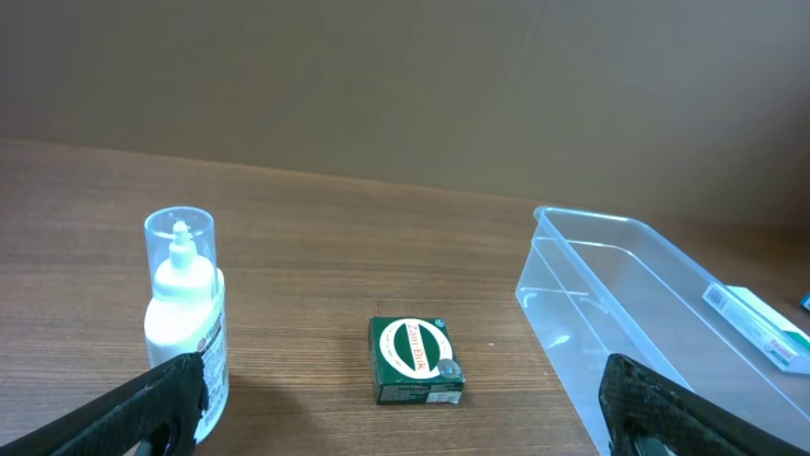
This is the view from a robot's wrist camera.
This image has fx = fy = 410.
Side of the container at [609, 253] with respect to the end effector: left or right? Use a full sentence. The side of the gripper that the container at [609, 253] is on is the right.
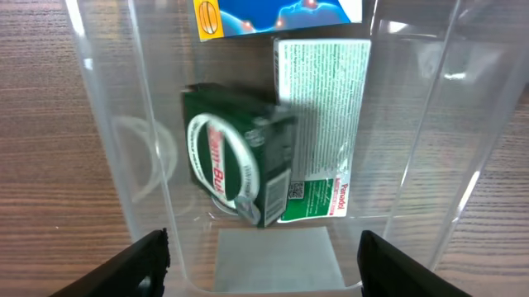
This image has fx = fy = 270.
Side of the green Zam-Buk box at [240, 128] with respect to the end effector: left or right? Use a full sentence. The side of the gripper that the green Zam-Buk box at [240, 128] is on is the left.
